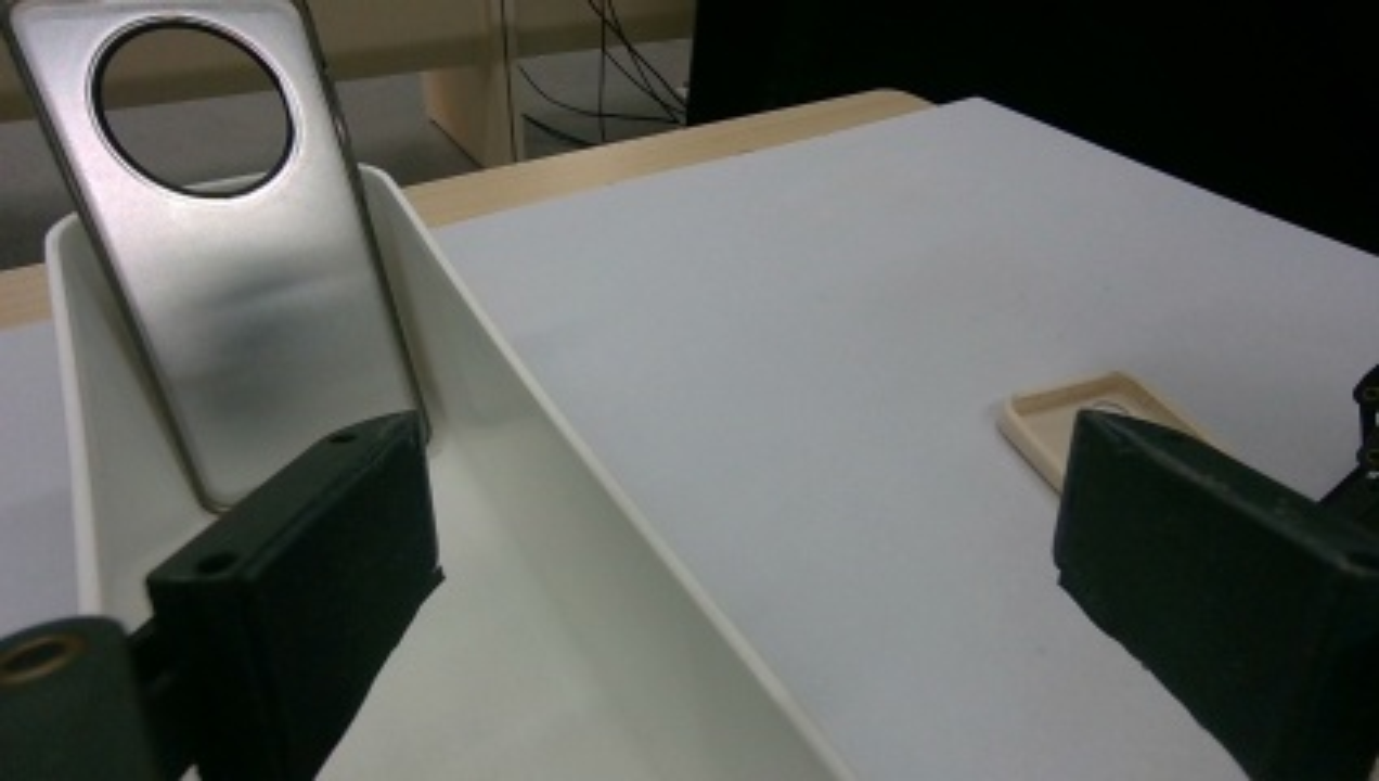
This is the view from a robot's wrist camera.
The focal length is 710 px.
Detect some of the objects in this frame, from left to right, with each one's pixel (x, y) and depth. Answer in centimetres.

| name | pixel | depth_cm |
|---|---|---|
| silver phone case | [265, 323] | 23.9 |
| white plastic bin | [564, 639] | 22.1 |
| beige rectangular tray | [1039, 424] | 32.2 |

